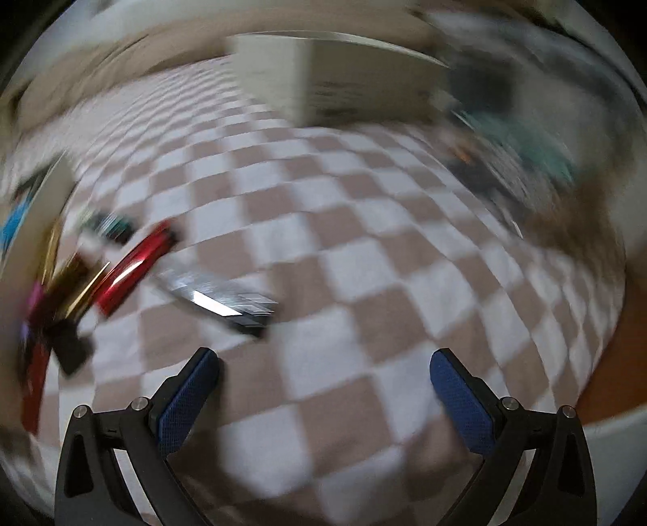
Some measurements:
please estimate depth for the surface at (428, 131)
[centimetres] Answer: 32.2 cm
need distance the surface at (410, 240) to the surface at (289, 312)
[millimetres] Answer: 100 mm
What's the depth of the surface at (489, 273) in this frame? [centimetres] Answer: 16.3 cm
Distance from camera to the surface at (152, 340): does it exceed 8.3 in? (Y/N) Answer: N
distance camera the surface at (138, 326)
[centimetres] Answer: 11.6 cm
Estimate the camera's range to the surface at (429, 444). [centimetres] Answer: 9.8 cm
